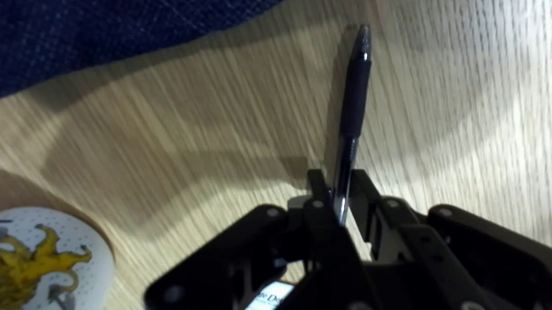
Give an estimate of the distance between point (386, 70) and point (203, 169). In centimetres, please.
approx 10.9cm
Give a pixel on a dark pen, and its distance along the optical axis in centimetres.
(355, 94), 15.4cm
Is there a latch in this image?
no
